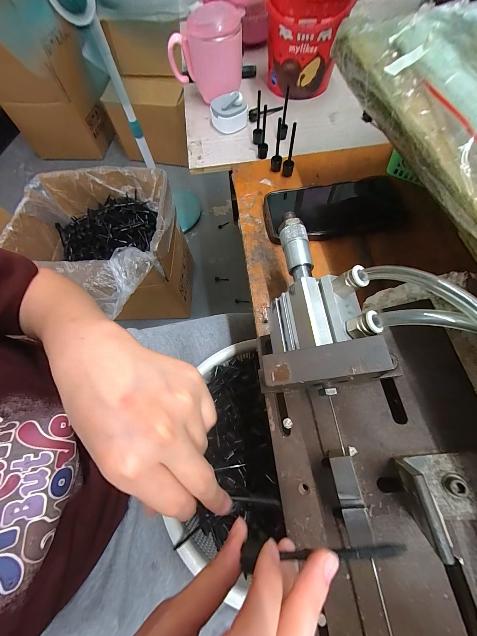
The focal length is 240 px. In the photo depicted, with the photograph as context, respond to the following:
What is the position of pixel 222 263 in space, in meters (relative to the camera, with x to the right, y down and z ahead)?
(-0.078, -0.257, 1.127)

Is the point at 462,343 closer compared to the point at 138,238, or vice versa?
the point at 462,343

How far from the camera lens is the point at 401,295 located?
21.8 centimetres

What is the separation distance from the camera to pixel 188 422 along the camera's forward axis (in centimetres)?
13.7

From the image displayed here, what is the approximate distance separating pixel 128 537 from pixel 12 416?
0.22 metres

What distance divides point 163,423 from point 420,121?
0.815 ft

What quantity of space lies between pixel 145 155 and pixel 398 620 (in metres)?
1.30

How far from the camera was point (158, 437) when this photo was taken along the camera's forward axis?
0.12m

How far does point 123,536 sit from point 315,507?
259 mm

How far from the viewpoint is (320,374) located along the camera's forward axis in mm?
136

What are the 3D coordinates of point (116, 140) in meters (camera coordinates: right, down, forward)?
(-0.704, -1.026, 1.370)

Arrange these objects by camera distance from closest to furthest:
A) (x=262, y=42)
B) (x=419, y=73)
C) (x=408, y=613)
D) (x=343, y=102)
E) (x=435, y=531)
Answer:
(x=435, y=531) → (x=408, y=613) → (x=419, y=73) → (x=343, y=102) → (x=262, y=42)

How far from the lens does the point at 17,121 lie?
130.6cm

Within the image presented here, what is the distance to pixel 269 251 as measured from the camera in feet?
0.95

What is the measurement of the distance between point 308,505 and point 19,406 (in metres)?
0.23

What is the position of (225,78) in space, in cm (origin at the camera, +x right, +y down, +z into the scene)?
(-2.3, -41.0, 40.6)

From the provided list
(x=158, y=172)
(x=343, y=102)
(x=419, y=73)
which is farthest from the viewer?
(x=158, y=172)

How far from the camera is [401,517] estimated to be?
0.511 feet

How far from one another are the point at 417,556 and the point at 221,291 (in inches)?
38.54

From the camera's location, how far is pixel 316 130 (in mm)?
383

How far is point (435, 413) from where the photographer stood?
16.8 cm

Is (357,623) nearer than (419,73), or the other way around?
(357,623)

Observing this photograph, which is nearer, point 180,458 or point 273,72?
point 180,458
